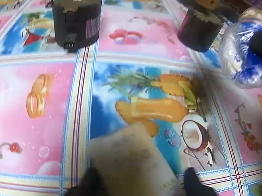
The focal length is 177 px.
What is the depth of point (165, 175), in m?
0.123
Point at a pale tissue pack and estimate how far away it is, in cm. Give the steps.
Pixel: (134, 169)
Edge pixels: (105, 188), (161, 153)
Size in pixels = sqrt((161 - 105)^2 + (188 - 153)^2) = 66 px
Real size: about 4.9 cm
Distance from the camera = focal length * real size / size in pixels = 177 * 4.9 / 66 = 13.1 cm
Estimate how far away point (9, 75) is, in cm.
15.4
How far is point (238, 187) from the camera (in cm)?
15.1
